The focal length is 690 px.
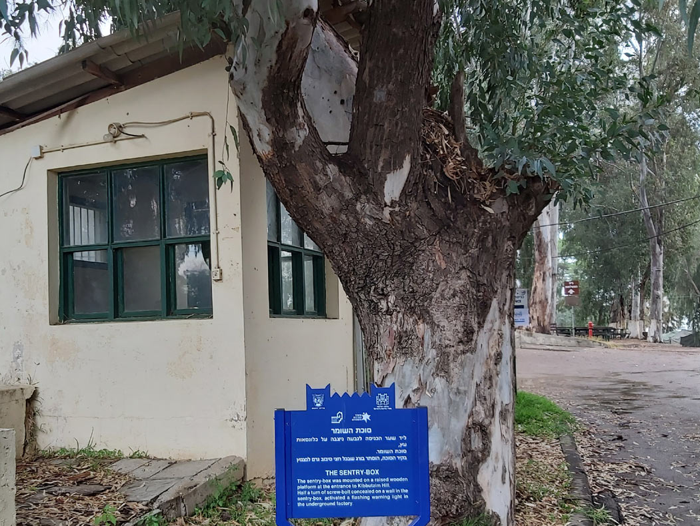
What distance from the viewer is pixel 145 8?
14.2 ft

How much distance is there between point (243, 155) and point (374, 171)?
1.95 metres

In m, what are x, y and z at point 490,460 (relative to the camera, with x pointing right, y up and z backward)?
(0.89, -1.26, -4.44)

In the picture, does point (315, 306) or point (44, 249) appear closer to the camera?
point (44, 249)

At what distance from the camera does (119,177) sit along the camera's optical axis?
20.8 feet

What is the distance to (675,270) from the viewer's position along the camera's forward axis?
1568 inches

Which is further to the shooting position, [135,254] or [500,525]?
[135,254]

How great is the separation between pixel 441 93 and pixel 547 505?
12.2 ft

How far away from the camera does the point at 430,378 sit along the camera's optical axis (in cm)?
436

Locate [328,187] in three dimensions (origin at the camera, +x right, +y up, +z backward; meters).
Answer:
(-0.14, 0.46, -4.34)

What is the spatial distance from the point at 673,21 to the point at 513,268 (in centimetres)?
2480

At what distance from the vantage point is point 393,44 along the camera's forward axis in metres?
4.36

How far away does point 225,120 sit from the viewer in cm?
584

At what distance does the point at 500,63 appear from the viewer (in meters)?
6.20

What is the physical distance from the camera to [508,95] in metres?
6.25

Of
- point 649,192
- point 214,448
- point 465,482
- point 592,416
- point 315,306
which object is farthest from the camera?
point 649,192

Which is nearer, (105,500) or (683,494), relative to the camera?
(105,500)

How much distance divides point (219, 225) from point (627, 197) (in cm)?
3409

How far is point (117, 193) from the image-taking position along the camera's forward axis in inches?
250

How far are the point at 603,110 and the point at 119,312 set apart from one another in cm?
439

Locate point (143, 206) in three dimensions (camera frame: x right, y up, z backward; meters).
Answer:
(-1.91, 0.52, -6.32)

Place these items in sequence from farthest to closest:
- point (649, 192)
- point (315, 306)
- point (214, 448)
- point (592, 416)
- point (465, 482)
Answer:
point (649, 192)
point (592, 416)
point (315, 306)
point (214, 448)
point (465, 482)

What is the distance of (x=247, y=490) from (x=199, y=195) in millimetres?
2567
